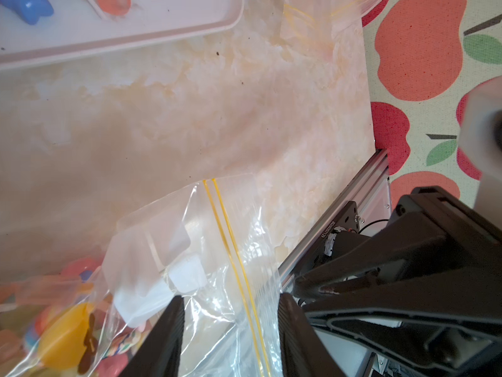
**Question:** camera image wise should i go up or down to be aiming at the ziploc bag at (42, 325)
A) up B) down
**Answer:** B) down

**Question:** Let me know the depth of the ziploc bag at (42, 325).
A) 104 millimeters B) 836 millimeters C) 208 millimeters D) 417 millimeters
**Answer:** A) 104 millimeters

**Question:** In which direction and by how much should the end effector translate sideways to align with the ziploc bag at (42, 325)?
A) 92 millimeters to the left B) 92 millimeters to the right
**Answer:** A) 92 millimeters to the left

